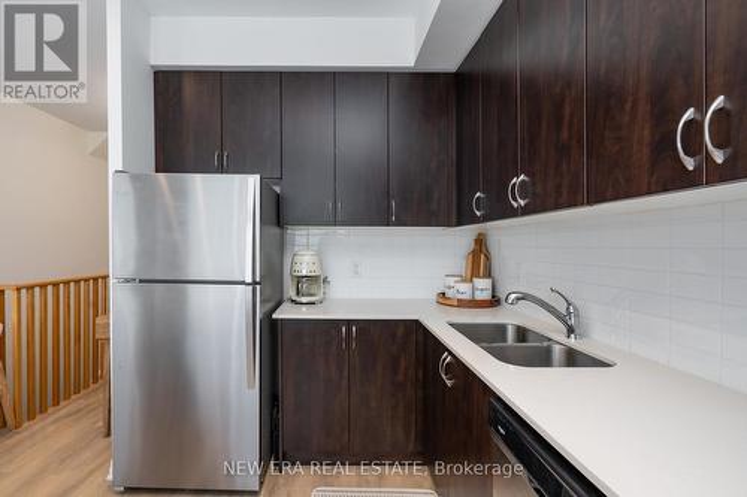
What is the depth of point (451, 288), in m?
2.79
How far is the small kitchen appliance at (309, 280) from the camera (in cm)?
273.6
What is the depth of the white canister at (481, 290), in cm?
267.8
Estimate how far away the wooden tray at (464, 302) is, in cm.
265.0
